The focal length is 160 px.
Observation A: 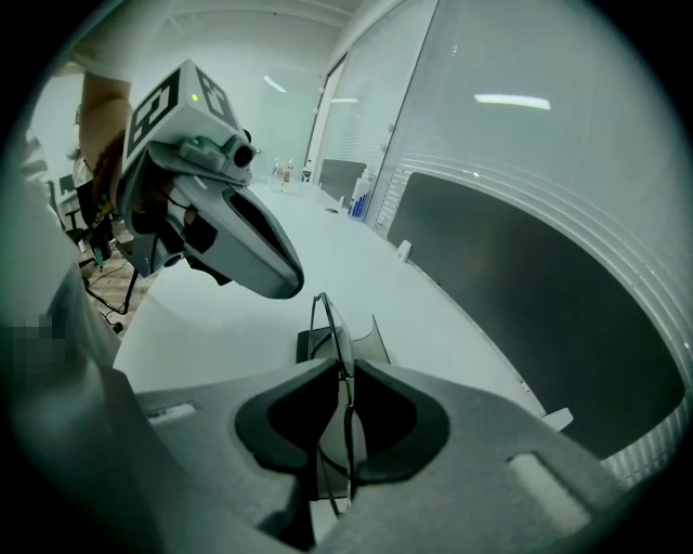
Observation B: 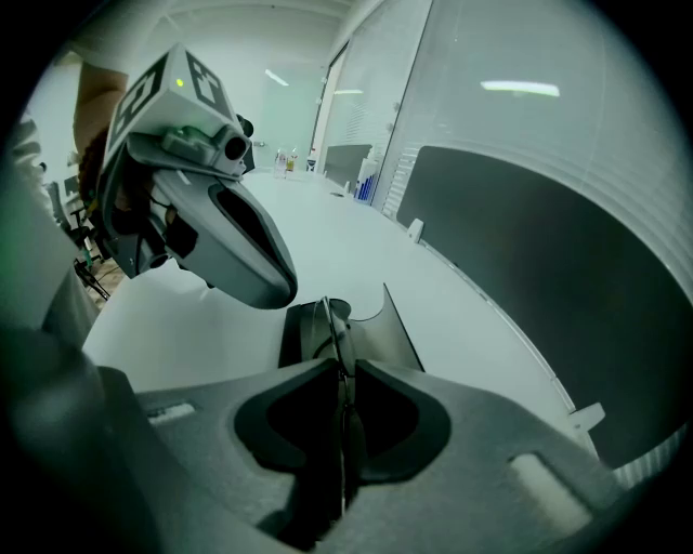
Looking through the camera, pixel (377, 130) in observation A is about 22.7 inches away.
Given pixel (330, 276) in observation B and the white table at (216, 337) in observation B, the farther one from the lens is pixel (330, 276) in observation B.
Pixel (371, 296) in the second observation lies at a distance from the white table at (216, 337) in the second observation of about 7.1 inches.
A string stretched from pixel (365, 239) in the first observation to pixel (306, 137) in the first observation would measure 89.2 inches.
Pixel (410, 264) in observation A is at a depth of 18.2 inches.
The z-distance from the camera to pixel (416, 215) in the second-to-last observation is 17.2 inches.
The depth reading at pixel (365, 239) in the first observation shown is 20.9 inches.
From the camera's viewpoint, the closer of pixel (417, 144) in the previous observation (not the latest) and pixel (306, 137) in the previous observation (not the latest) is pixel (417, 144) in the previous observation (not the latest).
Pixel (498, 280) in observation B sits 9.5 inches from the camera.
